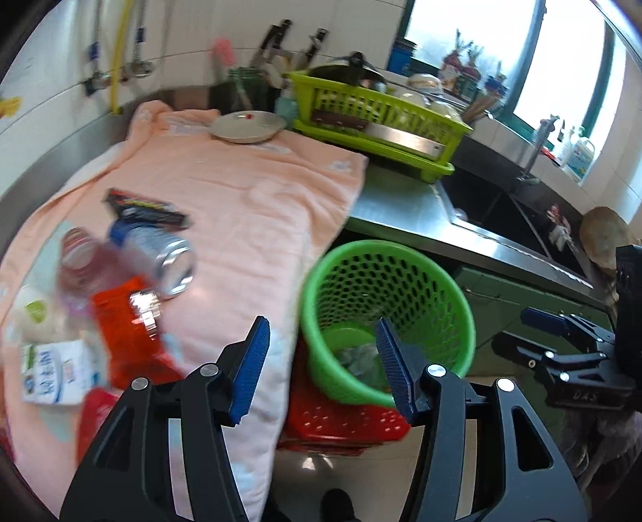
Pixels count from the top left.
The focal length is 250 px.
Is the plate at [249, 127] at a shallower depth than the orange wrapper at [124, 333]? Answer yes or no. No.
Find the distance between the pink towel at [249, 209] and the camera. (Unit: centimetres) Digits only. 34.3
Given 25 centimetres, is the can at [173, 261] nearer the camera than that? Answer yes or no. Yes.
Determine whether the black box at [147, 209] or the point at [377, 114] is closer to the camera. black box at [147, 209]
the depth at the green dish rack at [376, 117] (centimetres)? Digits only. 46.2
Which of the point at [494, 331] and the point at [276, 337] is at the front, depth-wise? point at [276, 337]
Does the camera see the point at [250, 160] from a shorter distance than the point at [492, 332]? Answer yes or no. Yes.
If I'm looking through this camera, how far away is the point at [175, 352] (centimetres)? Digits only. 19.3
